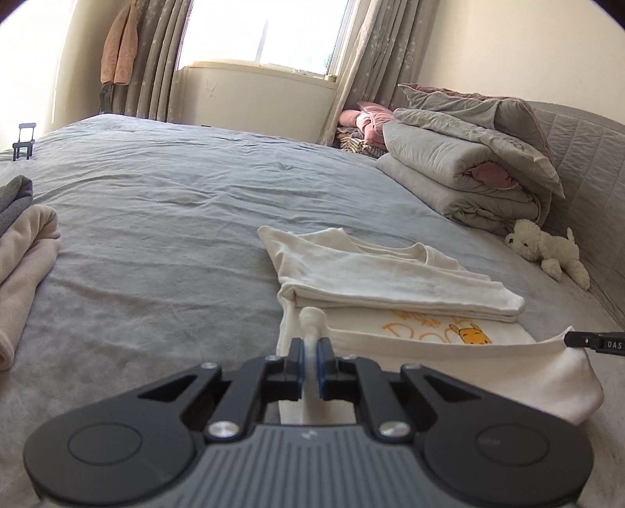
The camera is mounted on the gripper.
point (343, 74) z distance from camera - 2.03m.
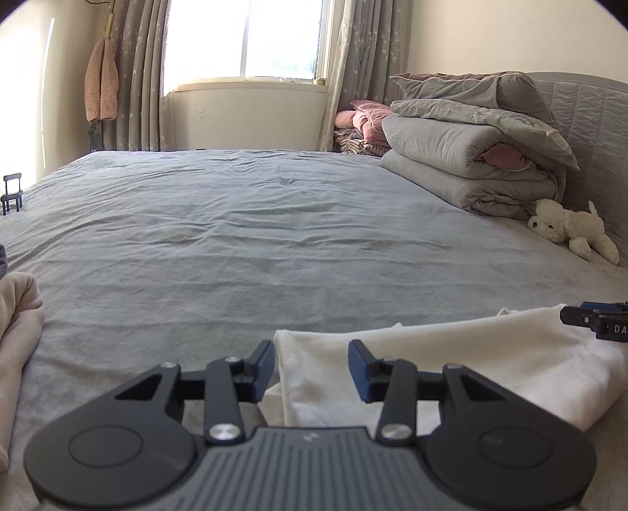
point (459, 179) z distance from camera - 0.71m.
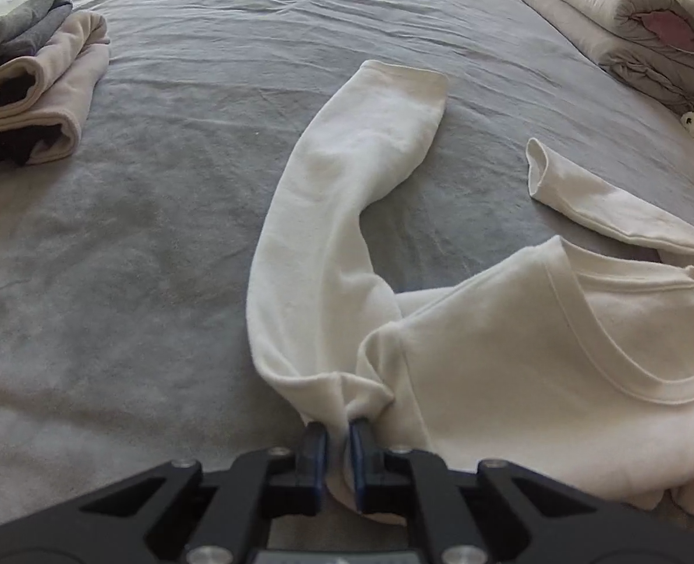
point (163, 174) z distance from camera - 0.24m.
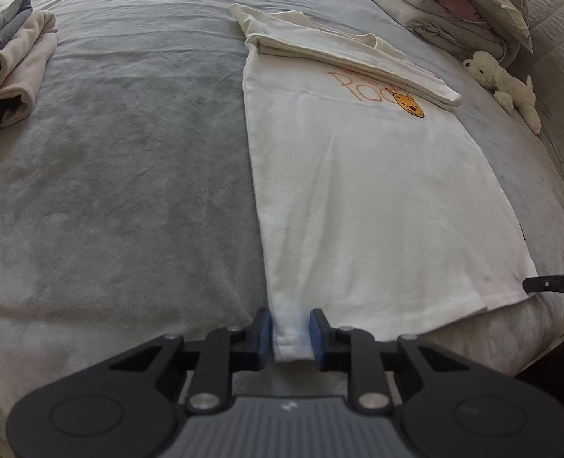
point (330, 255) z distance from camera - 0.19m.
